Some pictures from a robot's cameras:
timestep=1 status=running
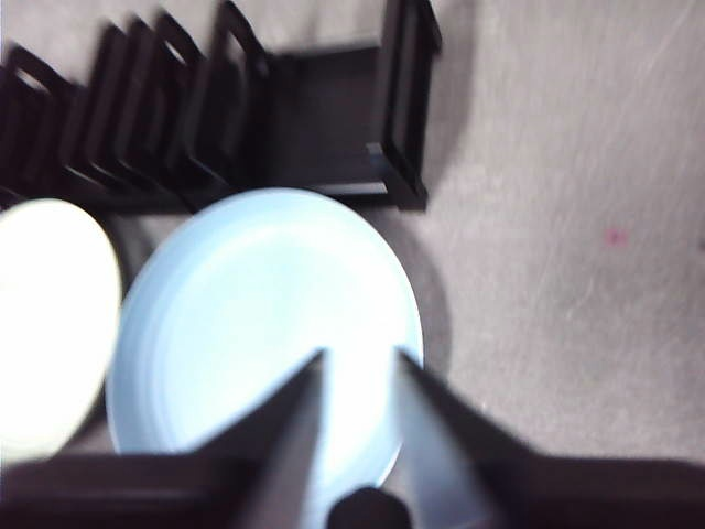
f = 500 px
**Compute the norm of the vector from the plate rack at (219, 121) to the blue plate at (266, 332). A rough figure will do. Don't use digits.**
thirteen centimetres

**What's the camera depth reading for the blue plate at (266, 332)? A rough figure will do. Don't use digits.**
thirty centimetres

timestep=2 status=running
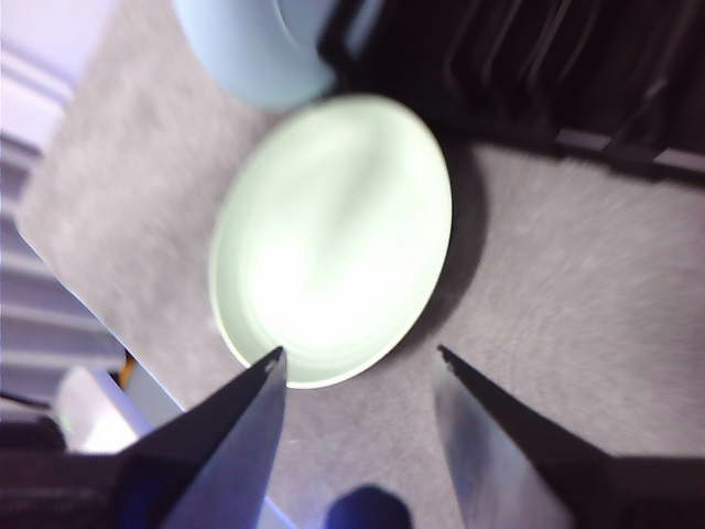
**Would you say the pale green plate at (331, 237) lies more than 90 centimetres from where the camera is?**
no

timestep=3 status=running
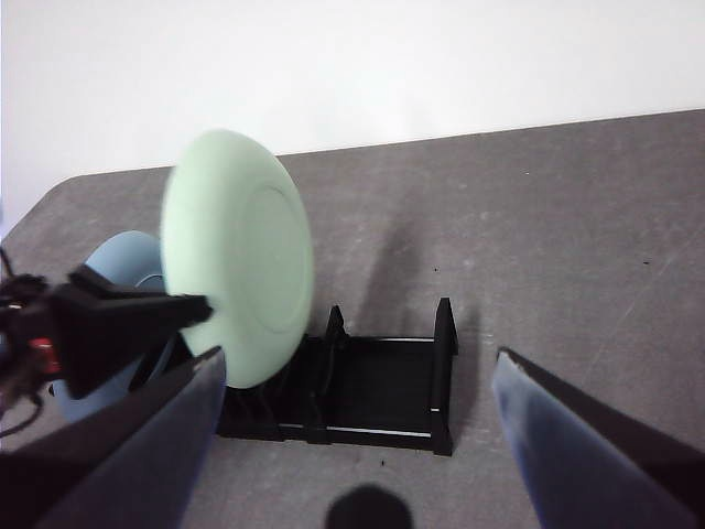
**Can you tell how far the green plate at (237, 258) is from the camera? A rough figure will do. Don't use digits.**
thirty-five centimetres

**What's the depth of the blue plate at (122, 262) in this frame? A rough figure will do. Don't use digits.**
forty-six centimetres

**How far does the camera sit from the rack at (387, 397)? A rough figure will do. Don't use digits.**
forty-nine centimetres

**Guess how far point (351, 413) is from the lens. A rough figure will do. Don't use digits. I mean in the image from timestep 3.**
forty-nine centimetres

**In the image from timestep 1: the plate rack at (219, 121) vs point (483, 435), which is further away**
the plate rack at (219, 121)

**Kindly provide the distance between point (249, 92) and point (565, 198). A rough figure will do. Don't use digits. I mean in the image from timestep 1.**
twenty-one centimetres

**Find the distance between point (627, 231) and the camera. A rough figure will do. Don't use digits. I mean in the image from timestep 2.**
twenty-five centimetres

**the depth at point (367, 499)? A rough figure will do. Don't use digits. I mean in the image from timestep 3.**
forty-four centimetres

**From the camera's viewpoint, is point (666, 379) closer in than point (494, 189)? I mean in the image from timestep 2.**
yes

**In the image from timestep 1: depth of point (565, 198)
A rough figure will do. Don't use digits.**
twenty-seven centimetres

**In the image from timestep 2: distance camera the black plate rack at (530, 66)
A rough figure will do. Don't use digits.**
twenty-three centimetres

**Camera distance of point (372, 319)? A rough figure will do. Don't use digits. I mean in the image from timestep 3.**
fifty-eight centimetres

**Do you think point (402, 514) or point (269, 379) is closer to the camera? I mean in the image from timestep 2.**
point (269, 379)

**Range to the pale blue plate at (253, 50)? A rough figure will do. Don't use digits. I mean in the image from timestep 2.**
twenty-nine centimetres

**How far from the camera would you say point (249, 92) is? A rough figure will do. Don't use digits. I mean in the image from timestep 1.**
thirty-three centimetres

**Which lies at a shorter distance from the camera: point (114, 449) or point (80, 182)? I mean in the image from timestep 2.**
point (114, 449)

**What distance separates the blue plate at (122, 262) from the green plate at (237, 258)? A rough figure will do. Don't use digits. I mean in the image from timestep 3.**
sixteen centimetres

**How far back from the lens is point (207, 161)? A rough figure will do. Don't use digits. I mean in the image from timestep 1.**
twenty-eight centimetres

